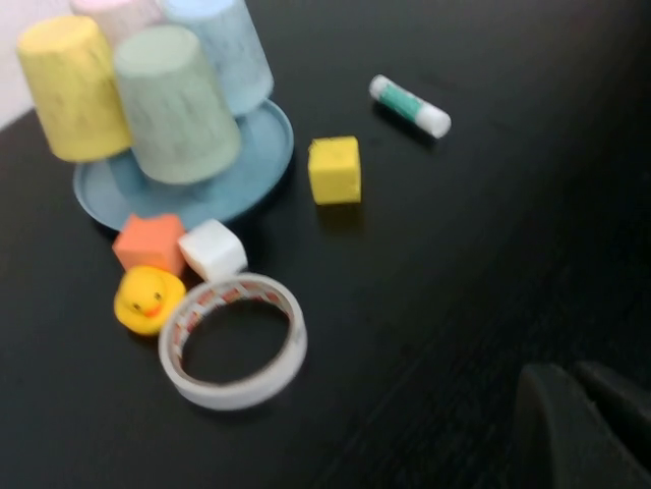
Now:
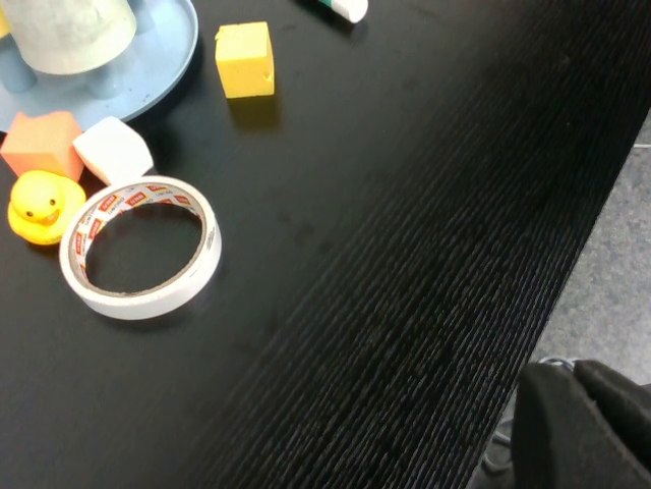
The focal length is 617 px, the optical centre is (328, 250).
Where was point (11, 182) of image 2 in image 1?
[119, 275]
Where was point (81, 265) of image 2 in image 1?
[178, 355]
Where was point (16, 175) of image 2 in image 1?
[124, 269]
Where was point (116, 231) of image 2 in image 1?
[210, 324]
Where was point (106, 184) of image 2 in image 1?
[204, 280]
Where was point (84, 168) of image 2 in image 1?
[186, 265]
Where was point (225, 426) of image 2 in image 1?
out of view
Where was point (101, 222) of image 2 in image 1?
[197, 315]
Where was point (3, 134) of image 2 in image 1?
[116, 233]
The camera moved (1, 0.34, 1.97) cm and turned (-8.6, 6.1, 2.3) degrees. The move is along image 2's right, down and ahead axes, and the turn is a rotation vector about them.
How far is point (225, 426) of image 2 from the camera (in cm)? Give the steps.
In image 1: out of view, so can't triangulate
Depth ≈ 31.7 cm
